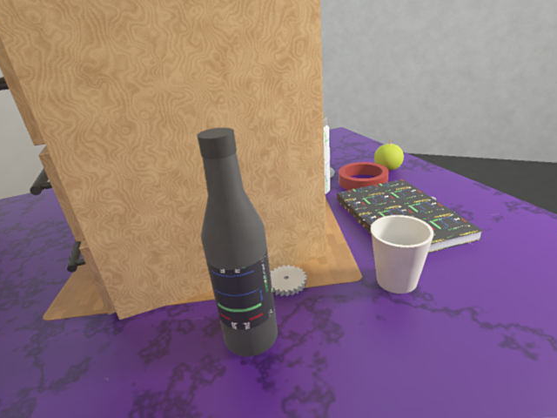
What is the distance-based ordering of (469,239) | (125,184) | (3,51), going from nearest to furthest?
(3,51), (125,184), (469,239)

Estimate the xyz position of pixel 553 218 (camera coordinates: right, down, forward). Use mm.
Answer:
(426, 14, 538)

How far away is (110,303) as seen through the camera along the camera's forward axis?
42.0 centimetres

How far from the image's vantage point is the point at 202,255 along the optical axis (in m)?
0.429

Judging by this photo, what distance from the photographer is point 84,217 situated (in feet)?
1.177

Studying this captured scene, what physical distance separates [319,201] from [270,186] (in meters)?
0.076

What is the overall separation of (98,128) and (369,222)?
393 millimetres

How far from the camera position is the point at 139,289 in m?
0.418

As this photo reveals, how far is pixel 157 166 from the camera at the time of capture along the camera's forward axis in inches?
14.33

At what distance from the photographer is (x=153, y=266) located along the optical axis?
41.1 cm

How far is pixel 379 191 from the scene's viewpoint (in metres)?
0.636

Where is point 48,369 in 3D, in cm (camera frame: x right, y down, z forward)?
(-24.7, 17.3, 37.1)

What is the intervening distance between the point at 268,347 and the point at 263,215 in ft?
0.508

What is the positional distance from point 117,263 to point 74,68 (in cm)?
20.6

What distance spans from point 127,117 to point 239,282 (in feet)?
0.628

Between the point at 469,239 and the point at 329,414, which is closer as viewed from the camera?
the point at 329,414

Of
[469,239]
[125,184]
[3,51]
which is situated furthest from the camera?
[469,239]

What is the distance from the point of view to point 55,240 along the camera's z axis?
61.2 cm

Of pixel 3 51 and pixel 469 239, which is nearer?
pixel 3 51

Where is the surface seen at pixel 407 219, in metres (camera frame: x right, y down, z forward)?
(0.162, 0.013, 0.433)

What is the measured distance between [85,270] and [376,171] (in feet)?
1.845

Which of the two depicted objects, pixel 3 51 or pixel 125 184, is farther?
pixel 125 184

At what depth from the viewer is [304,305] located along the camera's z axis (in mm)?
421
